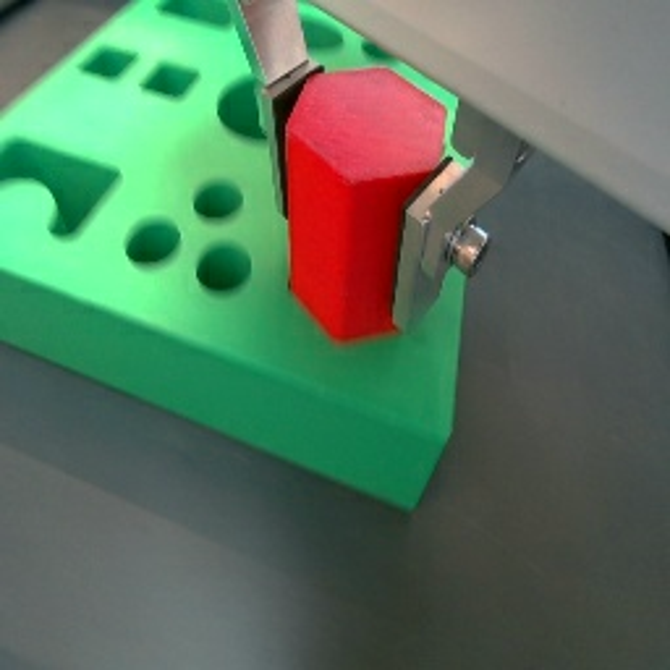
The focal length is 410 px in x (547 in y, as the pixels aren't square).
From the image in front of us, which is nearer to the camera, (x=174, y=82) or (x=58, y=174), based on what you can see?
(x=58, y=174)

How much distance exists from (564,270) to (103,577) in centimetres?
26.8

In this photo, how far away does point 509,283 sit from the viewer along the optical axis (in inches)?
9.50

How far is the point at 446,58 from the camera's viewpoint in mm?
72

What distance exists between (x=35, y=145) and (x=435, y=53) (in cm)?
20.1

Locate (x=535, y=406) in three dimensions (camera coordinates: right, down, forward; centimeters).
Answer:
(10.3, 2.7, 20.1)

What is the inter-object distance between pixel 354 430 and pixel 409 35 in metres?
0.10

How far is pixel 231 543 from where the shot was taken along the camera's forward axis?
0.16m

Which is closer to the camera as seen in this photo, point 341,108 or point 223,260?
point 341,108

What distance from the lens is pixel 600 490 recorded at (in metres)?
0.18

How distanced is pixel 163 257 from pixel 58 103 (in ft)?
0.31

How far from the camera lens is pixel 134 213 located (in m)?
0.17

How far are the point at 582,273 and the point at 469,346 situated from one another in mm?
95

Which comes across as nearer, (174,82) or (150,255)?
(150,255)

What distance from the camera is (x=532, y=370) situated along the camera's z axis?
0.695ft

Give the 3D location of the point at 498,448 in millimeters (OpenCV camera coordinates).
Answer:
(79, 40, 188)

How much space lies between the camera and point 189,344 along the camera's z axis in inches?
5.62

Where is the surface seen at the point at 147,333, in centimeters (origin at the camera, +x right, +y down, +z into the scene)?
(-6.5, 0.0, 14.7)

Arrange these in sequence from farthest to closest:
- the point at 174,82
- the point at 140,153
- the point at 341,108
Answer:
the point at 174,82
the point at 140,153
the point at 341,108

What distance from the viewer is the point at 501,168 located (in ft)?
0.30

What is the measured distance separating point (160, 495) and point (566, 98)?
0.544ft

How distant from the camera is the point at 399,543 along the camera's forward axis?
0.16m

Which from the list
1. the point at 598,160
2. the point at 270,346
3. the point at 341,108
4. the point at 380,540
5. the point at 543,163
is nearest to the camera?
the point at 598,160
